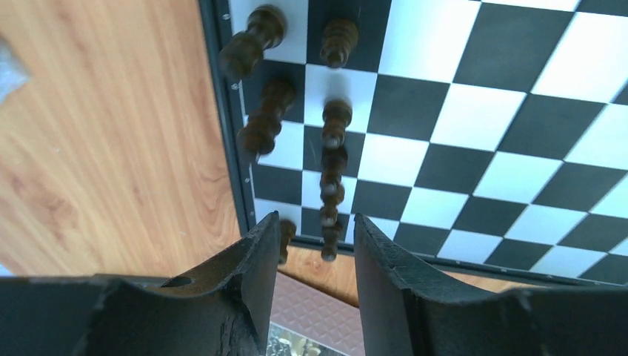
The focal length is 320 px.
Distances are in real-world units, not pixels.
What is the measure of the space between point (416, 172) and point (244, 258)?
13.4 centimetres

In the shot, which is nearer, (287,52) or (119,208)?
(287,52)

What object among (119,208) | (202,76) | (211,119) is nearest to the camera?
(202,76)

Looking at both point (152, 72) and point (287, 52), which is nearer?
point (287, 52)

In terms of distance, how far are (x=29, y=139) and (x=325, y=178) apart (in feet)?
0.831

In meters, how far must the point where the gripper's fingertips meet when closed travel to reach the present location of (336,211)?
0.053

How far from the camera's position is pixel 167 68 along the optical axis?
194mm

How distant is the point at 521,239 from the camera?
22.2 centimetres

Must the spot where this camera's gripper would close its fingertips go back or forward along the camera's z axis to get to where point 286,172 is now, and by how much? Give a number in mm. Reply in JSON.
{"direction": "forward", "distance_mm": 62}

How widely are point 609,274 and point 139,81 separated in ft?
1.169

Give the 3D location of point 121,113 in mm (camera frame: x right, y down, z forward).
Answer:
(-140, -48, 224)

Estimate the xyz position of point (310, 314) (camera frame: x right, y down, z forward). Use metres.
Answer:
(-0.009, 0.136, 0.325)

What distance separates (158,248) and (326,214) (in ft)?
0.794

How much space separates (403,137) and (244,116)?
9.1cm

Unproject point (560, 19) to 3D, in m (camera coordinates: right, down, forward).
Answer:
(0.097, -0.065, 0.128)

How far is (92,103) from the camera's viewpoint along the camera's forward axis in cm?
22.3

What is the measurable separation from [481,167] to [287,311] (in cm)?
22.7

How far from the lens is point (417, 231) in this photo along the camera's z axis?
232mm

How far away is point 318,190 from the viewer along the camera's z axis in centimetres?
21.9

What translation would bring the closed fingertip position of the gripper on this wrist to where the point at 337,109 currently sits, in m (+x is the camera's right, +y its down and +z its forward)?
(0.010, -0.054, 0.016)

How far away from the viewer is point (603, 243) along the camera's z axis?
212 millimetres

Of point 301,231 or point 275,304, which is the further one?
point 275,304

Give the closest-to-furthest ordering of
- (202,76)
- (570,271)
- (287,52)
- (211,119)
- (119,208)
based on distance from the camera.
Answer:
(287,52)
(202,76)
(211,119)
(570,271)
(119,208)

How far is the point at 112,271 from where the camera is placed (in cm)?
40.7

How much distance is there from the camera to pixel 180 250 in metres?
0.346

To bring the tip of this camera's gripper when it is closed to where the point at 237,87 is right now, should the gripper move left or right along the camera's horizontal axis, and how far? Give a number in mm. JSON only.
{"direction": "left", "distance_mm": 43}

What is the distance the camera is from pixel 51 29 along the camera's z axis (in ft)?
0.617
